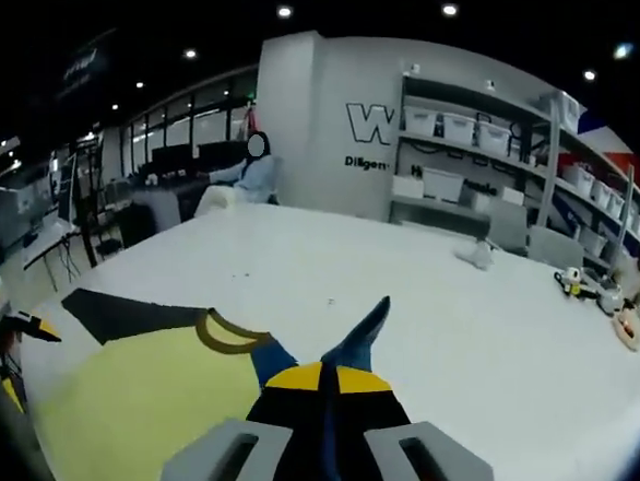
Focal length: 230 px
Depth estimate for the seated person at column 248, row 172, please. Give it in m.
2.15
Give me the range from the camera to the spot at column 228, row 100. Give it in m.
3.22
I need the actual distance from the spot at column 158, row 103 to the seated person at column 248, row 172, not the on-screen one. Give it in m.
4.04
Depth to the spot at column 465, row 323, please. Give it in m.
0.37
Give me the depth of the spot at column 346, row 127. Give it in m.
2.39
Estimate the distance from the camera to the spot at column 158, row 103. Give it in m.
3.54
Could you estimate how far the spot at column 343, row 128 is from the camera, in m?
2.41
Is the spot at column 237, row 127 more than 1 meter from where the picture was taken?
Yes
